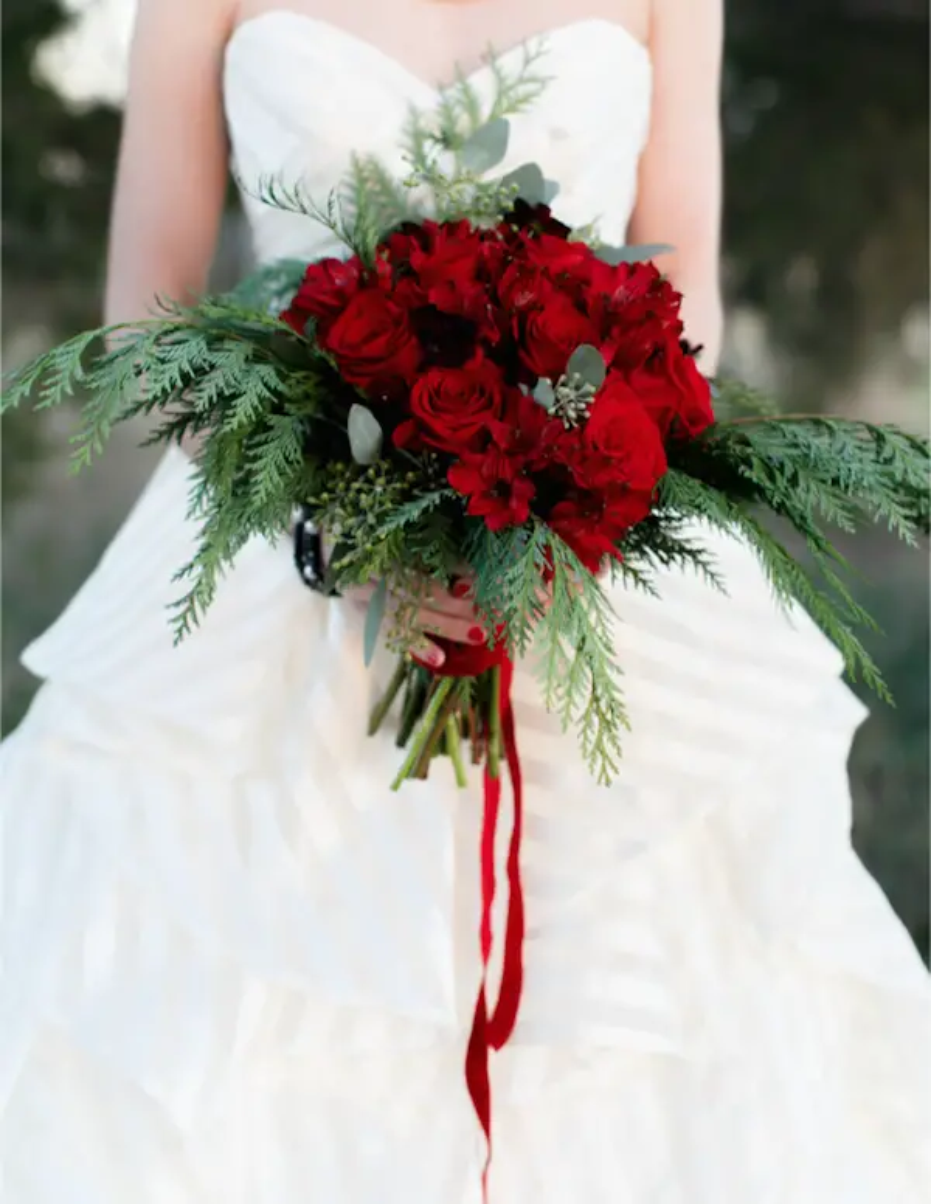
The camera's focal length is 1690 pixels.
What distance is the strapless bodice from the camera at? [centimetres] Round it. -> around 131 centimeters
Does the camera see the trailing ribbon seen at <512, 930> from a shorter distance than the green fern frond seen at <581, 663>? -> nope
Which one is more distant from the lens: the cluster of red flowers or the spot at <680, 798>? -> the spot at <680, 798>
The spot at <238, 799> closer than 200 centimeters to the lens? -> yep
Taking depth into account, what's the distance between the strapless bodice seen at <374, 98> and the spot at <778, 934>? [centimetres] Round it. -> around 70 centimeters
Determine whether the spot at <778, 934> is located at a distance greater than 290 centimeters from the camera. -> nope
